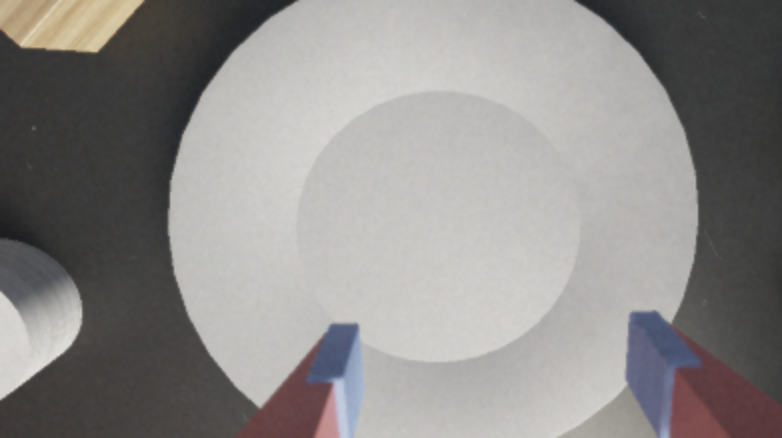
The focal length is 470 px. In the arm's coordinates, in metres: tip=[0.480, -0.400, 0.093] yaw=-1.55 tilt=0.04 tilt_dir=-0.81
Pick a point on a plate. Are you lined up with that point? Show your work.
Plate: at (435, 207)
Going straight down, the gripper lands at: (463, 223)
Gap right in the image ≈ -0.012 m
Gap up in the image ≈ 0.008 m
Image right, in the arm's axes = (cos(yaw), sin(yaw)) = (cos(-1.55), sin(-1.55)) = (0.021, -1.000)
Image up, in the arm's axes = (-sin(yaw), cos(yaw)) = (1.000, 0.021)
Move = gap right * image right + gap up * image up = -0.012 * (0.021, -1.000) + 0.008 * (1.000, 0.021) = (0.008, 0.012) m
New position = tip + move = (0.480, -0.400) + (0.008, 0.012) = (0.488, -0.388) m
Length of the move = sqrt(0.008^2 + 0.012^2) = 0.014 m
Lined up (within 0.02 m)? 0.014 < 0.02, so yes
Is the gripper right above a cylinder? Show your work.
Cylinder: at (1, 319)
Going straight down, the gripper lands at: (463, 223)
Gap right in the image ≈ -0.174 m
Gap up in the image ≈ -0.021 m
Image right, in the arm's axes = (cos(yaw), sin(yaw)) = (cos(-1.55), sin(-1.55)) = (0.021, -1.000)
Image up, in the arm's axes = (-sin(yaw), cos(yaw)) = (1.000, 0.021)
Move = gap right * image right + gap up * image up = -0.174 * (0.021, -1.000) + (-0.021) * (1.000, 0.021) = (-0.025, 0.174) m
New position = tip + move = (0.480, -0.400) + (-0.025, 0.174) = (0.455, -0.226) m
Length of the move = sqrt((-0.025)^2 + 0.174^2) = 0.176 m
Lined up (within 0.02 m)? 0.176 >= 0.02, so no
